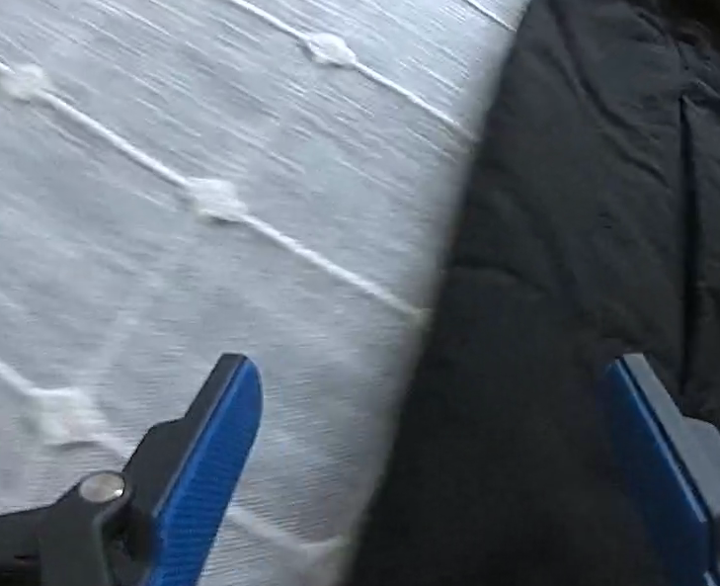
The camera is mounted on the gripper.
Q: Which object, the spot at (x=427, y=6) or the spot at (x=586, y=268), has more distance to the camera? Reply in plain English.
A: It's the spot at (x=427, y=6).
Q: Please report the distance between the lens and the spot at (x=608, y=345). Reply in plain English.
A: Close to 15.6cm.
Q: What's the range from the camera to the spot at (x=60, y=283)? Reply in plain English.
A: About 14.4cm.
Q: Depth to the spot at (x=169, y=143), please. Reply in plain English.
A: 16.7cm or so.
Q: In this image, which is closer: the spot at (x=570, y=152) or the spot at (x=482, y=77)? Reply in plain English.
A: The spot at (x=570, y=152), by the look of it.
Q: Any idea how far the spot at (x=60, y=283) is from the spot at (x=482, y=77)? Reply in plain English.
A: I'd say 16.2cm.
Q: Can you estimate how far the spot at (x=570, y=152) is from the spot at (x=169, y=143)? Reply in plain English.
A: Just about 12.5cm.
